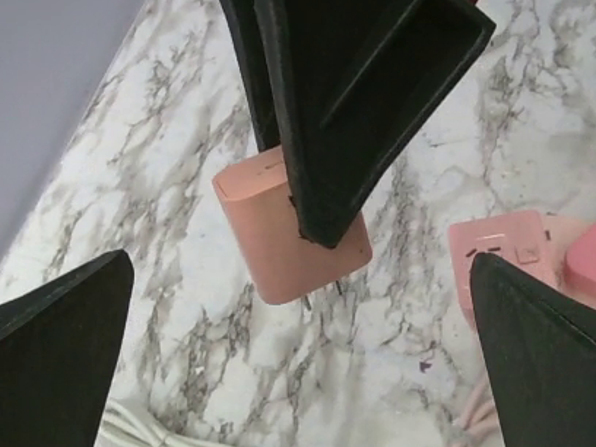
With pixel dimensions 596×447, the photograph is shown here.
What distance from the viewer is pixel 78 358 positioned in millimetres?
121

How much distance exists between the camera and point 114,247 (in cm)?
61.2

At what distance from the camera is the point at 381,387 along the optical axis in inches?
17.30

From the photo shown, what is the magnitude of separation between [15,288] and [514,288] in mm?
645

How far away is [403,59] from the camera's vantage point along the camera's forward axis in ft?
0.52

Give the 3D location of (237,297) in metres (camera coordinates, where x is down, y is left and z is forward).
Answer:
(0.066, 0.054, 0.525)

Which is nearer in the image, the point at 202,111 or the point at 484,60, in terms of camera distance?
the point at 484,60

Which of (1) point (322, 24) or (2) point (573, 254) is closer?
(1) point (322, 24)

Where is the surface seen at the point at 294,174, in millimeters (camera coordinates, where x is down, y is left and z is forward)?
(-14, 1, 164)

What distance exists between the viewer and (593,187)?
43.5 cm

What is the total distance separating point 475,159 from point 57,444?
1.423 feet

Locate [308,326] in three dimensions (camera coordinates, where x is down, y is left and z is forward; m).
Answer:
(0.086, -0.010, 0.485)

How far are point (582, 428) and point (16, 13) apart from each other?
2.349 ft

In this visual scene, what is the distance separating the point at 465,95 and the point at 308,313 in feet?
0.80

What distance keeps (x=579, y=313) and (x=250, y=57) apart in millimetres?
130

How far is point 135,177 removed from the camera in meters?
0.65

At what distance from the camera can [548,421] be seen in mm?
99

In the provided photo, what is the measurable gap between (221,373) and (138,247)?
0.17 metres

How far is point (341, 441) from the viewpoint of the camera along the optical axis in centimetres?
43.5

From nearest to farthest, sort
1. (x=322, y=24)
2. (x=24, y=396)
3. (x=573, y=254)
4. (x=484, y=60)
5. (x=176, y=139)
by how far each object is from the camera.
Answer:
(x=24, y=396) < (x=322, y=24) < (x=573, y=254) < (x=484, y=60) < (x=176, y=139)

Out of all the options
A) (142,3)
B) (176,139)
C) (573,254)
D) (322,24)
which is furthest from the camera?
(142,3)

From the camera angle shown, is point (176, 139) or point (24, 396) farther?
point (176, 139)

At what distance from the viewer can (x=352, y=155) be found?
16.7cm
